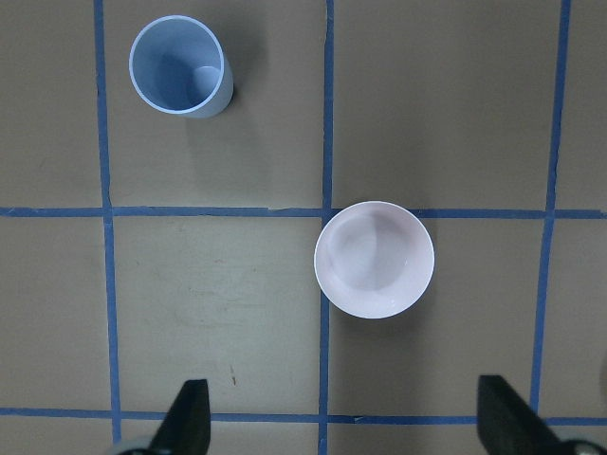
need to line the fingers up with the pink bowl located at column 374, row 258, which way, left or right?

It's right for the pink bowl located at column 374, row 258.

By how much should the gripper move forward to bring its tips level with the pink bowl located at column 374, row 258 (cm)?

32 cm from the fingertips.

